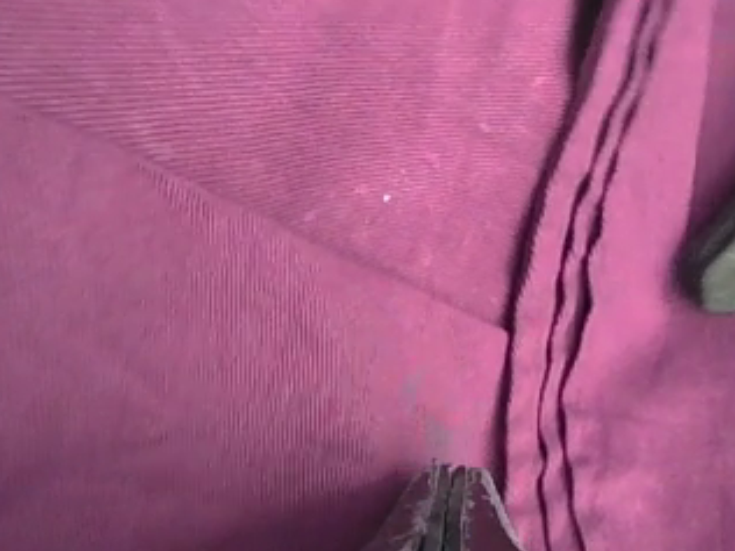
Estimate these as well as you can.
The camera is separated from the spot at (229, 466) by 12.3 centimeters.
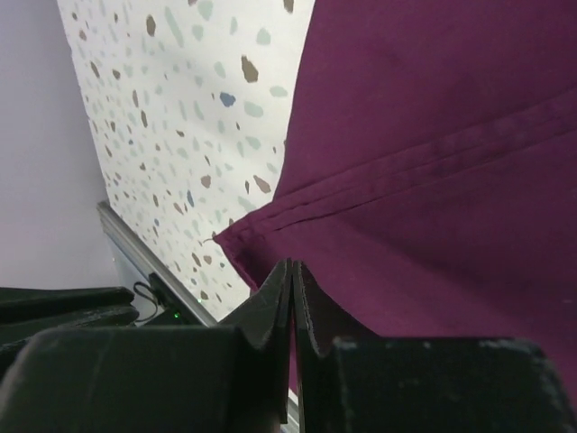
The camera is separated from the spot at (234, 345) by 3.5 centimeters.
